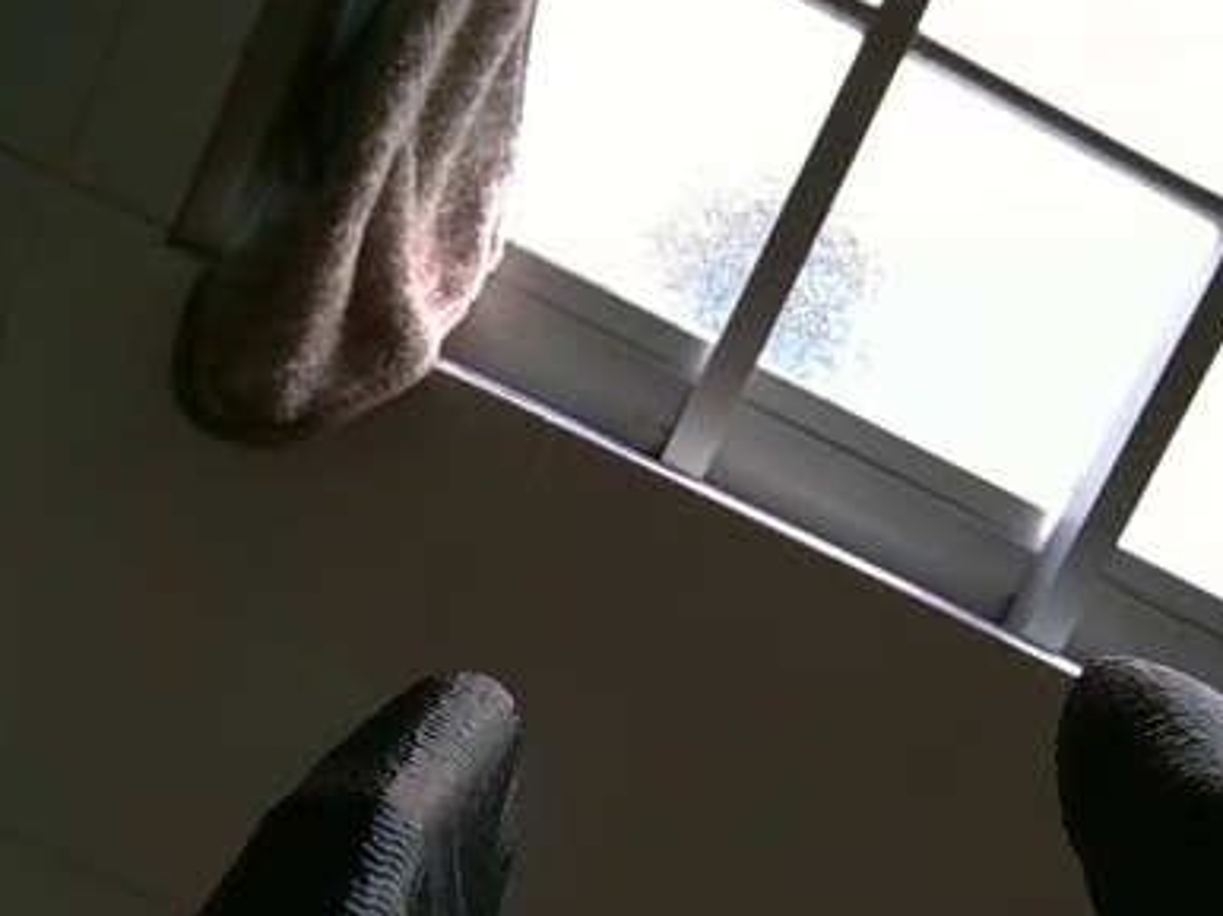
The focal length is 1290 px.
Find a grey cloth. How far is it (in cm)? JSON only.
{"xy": [321, 318], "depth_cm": 41.2}
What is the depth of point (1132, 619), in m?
0.564
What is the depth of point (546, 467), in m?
0.461
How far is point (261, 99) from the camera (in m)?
0.443
